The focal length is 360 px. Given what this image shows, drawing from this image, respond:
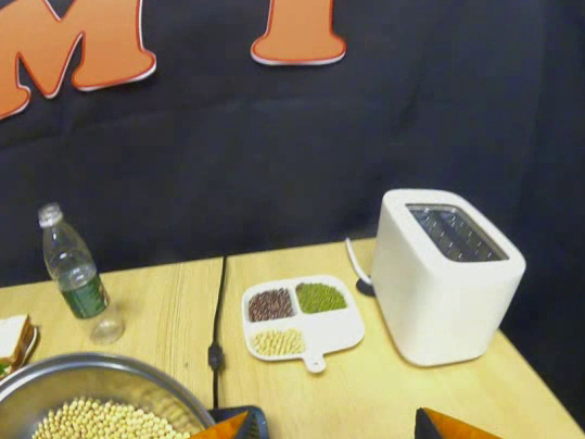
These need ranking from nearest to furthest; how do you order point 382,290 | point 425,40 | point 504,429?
point 504,429, point 382,290, point 425,40

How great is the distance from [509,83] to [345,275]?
0.546 meters

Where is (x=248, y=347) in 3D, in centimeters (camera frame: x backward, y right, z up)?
(-39.4, -5.7, -17.4)

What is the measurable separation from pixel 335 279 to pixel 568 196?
0.527 metres

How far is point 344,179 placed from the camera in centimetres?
61.3

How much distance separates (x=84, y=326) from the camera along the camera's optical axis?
1.248 feet

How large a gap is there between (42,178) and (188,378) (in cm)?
46.7

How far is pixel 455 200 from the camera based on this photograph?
440mm

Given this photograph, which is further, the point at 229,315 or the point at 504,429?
the point at 229,315

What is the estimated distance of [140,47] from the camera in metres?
0.439

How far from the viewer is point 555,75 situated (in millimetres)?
513

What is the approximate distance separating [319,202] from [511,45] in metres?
0.544

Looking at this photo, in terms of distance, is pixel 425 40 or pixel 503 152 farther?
pixel 503 152

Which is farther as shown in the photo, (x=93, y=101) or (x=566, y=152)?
(x=566, y=152)

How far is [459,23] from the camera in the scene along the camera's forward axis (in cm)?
48.4

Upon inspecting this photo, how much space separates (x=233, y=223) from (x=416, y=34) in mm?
502

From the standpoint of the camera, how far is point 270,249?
659 mm

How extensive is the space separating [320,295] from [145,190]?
0.354 m

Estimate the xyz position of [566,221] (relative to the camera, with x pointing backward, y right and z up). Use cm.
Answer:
(-55.7, 56.1, 1.9)

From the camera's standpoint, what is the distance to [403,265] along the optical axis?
36.6 centimetres

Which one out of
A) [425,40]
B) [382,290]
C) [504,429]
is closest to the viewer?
[504,429]

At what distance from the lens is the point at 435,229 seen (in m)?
0.379

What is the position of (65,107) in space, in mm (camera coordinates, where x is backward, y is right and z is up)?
(-454, -379, 225)
